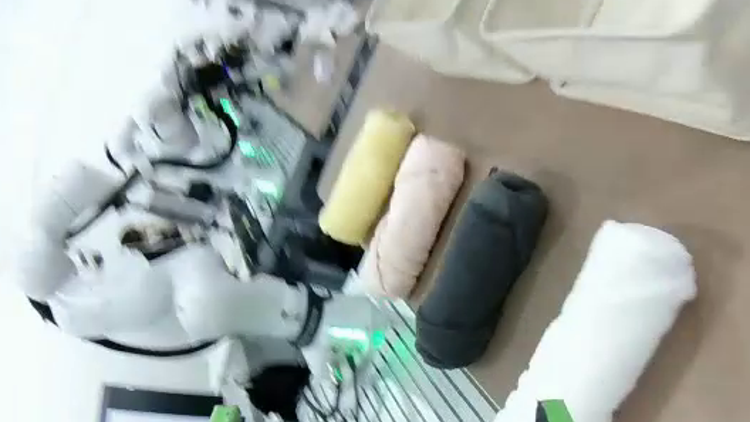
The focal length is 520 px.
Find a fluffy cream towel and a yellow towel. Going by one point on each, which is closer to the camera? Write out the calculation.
Fluffy cream towel: pixel (432, 172), depth ≈ 61.1 cm
Yellow towel: pixel (352, 208), depth ≈ 80.0 cm
Depths: 61.1 < 80.0
Closer to the camera: fluffy cream towel
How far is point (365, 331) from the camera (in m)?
1.013
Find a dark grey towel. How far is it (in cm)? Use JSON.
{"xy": [504, 213], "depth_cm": 46.8}
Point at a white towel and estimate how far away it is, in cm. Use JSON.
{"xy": [631, 291], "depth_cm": 31.8}
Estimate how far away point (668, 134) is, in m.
0.398
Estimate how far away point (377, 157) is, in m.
0.770
